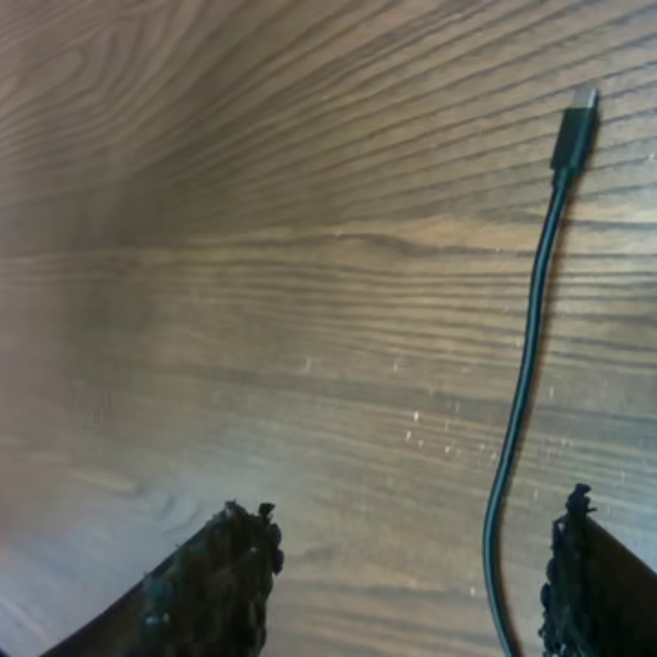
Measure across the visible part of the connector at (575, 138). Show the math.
Physical size: about 2.9 cm
Edges: (566, 175), (588, 88)
Size in the image = sqrt((588 - 566)^2 + (175 - 88)^2) = 90 px
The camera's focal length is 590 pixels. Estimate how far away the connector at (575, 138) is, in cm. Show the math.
Depth = focal length * physical size / size in the image = 590 * 2.9 / 90 = 19.0 cm
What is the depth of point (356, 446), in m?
0.282
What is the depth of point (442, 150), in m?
0.229
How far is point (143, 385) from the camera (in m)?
0.384
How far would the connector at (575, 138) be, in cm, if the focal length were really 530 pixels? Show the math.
Depth = focal length * physical size / size in the image = 530 * 2.9 / 90 = 17.1 cm
